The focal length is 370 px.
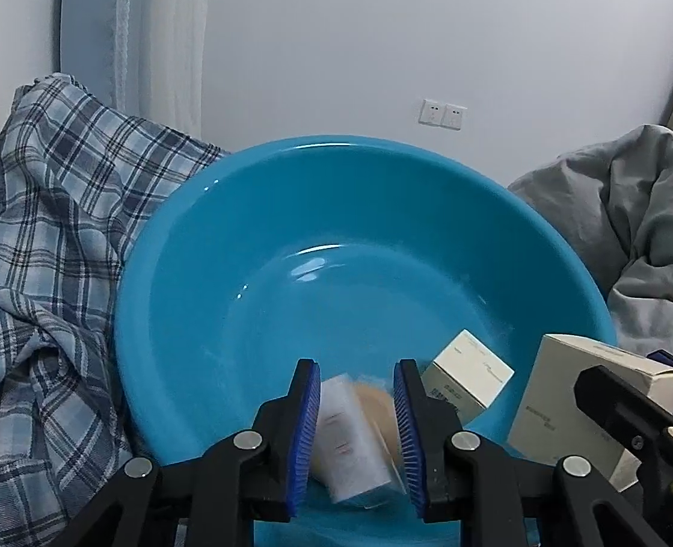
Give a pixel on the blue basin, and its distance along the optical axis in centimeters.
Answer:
(359, 254), 35.9 centimeters

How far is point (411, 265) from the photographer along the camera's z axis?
1.190 feet

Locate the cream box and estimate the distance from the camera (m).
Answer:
(551,400), 0.132 m

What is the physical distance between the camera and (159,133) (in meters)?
0.376

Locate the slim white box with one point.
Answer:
(350,443)

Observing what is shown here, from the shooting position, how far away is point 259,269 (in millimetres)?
311

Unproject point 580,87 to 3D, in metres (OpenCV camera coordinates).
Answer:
(0.967, -0.754, 1.110)

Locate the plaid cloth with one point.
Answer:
(22,302)

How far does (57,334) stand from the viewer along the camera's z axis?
169 mm

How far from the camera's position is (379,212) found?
35.4 centimetres

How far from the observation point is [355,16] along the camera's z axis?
37.61 inches

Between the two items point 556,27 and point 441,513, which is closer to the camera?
point 441,513

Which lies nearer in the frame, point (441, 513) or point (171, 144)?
point (441, 513)

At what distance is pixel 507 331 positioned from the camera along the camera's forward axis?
0.308 m

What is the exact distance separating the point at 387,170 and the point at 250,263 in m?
0.152

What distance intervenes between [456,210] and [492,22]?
108.8 cm

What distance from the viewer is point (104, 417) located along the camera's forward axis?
175 mm

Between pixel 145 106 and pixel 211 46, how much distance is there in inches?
22.48

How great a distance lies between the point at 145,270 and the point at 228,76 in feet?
3.613

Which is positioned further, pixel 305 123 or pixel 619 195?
pixel 305 123

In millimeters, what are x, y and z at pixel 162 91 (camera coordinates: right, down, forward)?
(-325, -333, 569)
